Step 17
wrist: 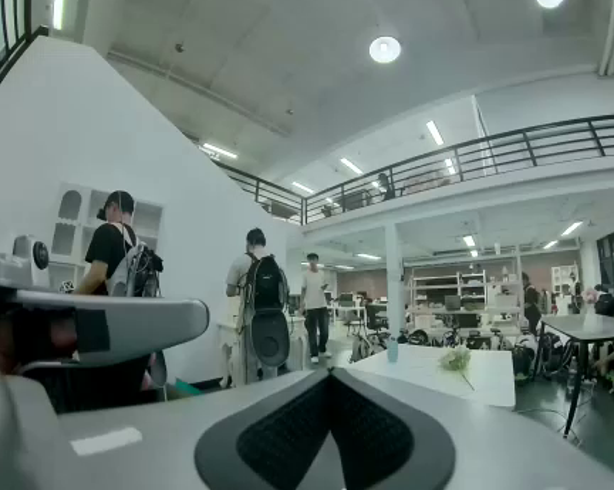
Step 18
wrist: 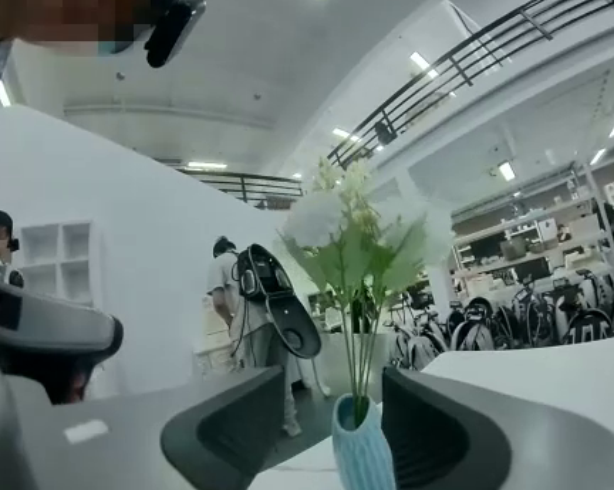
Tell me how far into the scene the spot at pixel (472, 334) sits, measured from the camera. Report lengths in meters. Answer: 1.21 m.
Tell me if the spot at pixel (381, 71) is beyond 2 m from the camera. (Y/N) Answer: Y.
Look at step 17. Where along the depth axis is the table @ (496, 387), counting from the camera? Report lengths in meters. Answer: 0.44 m.
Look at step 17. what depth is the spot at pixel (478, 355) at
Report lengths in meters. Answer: 0.78 m.
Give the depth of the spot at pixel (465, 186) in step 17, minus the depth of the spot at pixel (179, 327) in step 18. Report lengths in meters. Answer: 1.09 m.
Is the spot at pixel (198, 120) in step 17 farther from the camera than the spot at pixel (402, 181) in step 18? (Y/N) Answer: Y.
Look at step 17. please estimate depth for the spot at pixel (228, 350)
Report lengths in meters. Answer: 2.14 m.
